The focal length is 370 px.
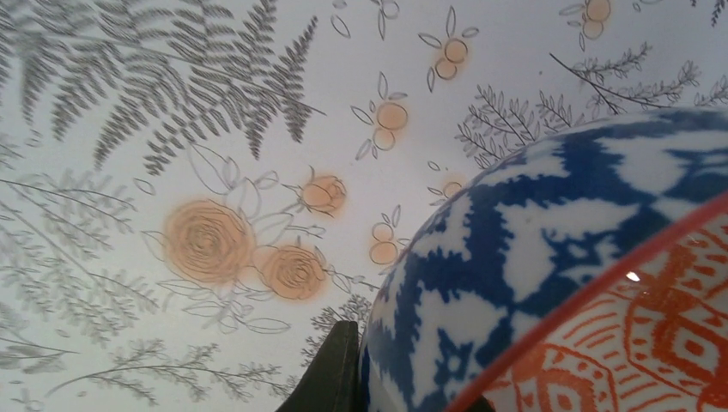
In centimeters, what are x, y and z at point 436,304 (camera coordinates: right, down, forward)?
(1.2, 1.6, 6.1)

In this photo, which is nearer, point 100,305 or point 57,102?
point 57,102

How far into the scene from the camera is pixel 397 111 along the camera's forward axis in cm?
15.6

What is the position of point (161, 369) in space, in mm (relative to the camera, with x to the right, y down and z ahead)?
(-100, 79, 180)

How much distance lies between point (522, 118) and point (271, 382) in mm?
174

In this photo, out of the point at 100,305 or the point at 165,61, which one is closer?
the point at 165,61

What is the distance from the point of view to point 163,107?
5.93 inches

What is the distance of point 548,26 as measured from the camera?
151 millimetres

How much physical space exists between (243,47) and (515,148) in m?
0.123

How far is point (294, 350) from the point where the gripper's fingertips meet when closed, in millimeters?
101

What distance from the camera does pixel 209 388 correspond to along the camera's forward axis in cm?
18.4

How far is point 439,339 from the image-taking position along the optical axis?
5.7 cm

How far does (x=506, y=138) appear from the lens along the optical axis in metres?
0.162

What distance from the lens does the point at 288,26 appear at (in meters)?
0.146

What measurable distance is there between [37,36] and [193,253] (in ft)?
0.337

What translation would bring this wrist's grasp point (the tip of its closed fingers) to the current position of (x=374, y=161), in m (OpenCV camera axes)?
(0.002, -0.055, 0.066)

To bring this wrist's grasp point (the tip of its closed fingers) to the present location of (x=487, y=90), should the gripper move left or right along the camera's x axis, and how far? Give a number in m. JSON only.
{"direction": "right", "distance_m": 0.050}

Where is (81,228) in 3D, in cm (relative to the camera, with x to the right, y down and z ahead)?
(-12.5, 0.9, 16.1)

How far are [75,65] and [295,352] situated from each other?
0.510ft

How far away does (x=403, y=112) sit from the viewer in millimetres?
157

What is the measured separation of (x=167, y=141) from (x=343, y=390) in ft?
0.446

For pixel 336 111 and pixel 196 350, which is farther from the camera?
pixel 196 350

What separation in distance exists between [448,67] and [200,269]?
14.1 cm

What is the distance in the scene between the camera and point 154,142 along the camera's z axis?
6.05 inches

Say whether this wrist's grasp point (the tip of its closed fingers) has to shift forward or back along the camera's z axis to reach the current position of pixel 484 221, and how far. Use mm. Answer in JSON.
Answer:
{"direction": "back", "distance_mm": 32}
